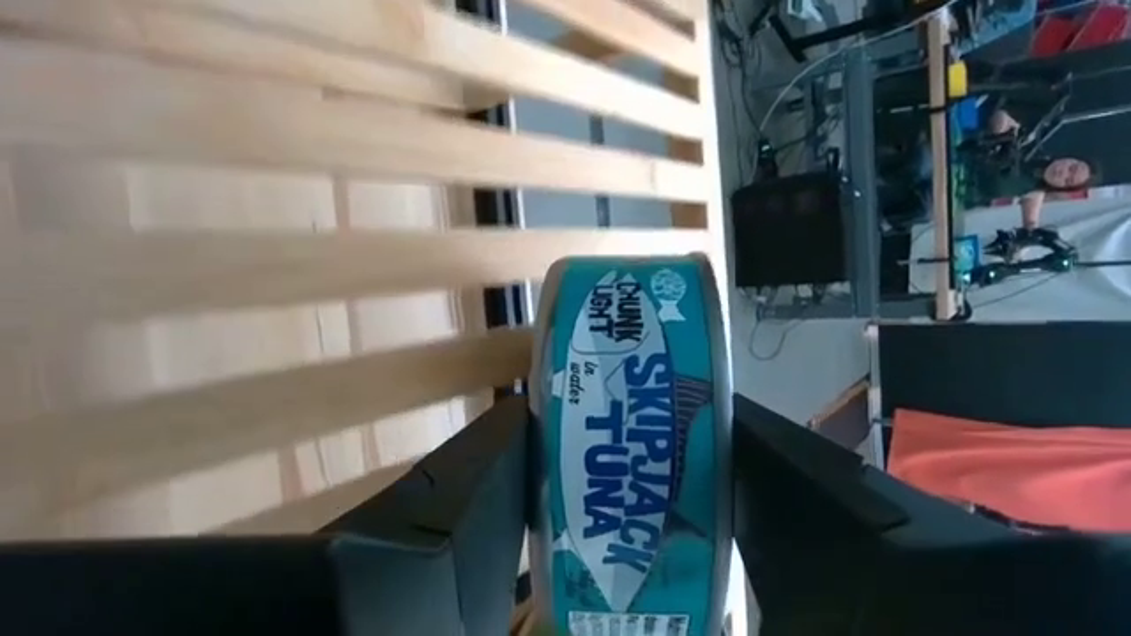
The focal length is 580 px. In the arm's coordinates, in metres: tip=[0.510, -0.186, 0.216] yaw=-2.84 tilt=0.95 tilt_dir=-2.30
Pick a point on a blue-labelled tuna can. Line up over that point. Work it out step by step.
Blue-labelled tuna can: pixel (630, 461)
Going straight down, the gripper lands at: (461, 404)
Gap right in the image ~ -0.013 m (measured parallel to the ground, though from here the point appears right of the landing spot)
Gap up in the image ~ -0.006 m
Image right, in the arm's axes = (cos(yaw), sin(yaw)) = (cos(-2.84), sin(-2.84)) = (-0.955, -0.297)
Image up, in the arm's axes = (-sin(yaw), cos(yaw)) = (0.297, -0.955)
Move = gap right * image right + gap up * image up = -0.013 * (-0.955, -0.297) + (-0.006) * (0.297, -0.955) = (0.011, 0.010) m
Target = tip + move = (0.510, -0.186) + (0.011, 0.010) = (0.521, -0.176) m
Distance to move = sqrt(0.011**2 + 0.010**2) = 0.015 m
Lined up to begin with (within 0.02 m)? 0.015 < 0.02, so yes
